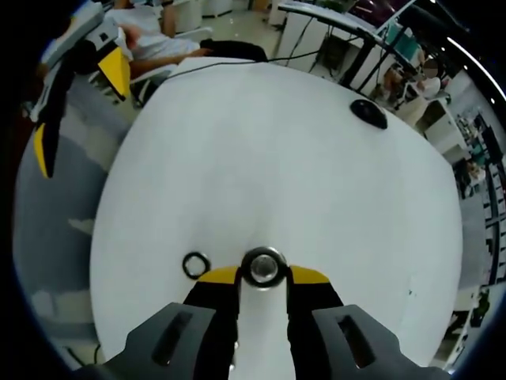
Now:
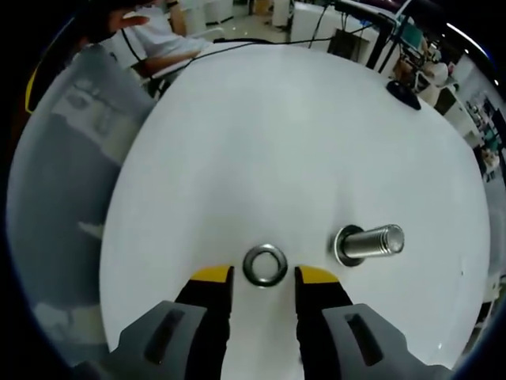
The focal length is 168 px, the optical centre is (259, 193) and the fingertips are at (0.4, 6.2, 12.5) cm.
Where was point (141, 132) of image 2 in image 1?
[127, 139]
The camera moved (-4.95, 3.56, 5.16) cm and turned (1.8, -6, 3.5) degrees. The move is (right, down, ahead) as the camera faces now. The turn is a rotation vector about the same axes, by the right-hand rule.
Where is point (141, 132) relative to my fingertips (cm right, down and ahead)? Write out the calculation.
In image 1: (127, 139)
Lens distortion: too large to triangulate
Depth by eye ≈ 17.1 cm
Right of the camera ≈ -15.5 cm
Down from the camera ≈ -8.0 cm
Offset = (right, down, depth) - fingertips = (-15.5, -8.0, 17.1) - (0.4, 6.2, 12.5) = (-15.9, -14.2, 4.6) cm
Between the fingers? no
